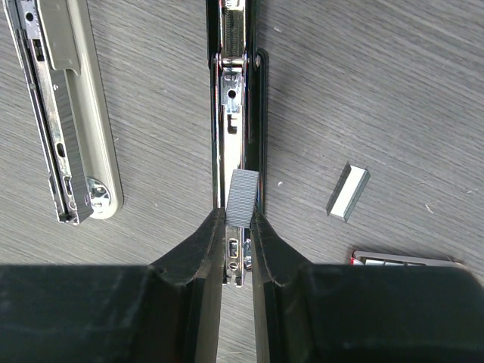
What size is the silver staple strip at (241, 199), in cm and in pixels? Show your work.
Actual size ≈ 2.6 cm
Edges: (237, 226), (246, 170)
Size in pixels = sqrt((246 - 237)^2 + (226 - 170)^2) = 57 px
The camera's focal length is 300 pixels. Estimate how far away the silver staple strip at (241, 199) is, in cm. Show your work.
Depth = focal length * actual size / size in pixels = 300 * 2.6 / 57 = 13.7 cm
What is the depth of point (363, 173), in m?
0.183
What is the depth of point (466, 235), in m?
0.190
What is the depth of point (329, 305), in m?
0.031
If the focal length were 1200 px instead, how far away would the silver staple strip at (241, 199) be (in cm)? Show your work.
Depth = focal length * actual size / size in pixels = 1200 * 2.6 / 57 = 54.7 cm
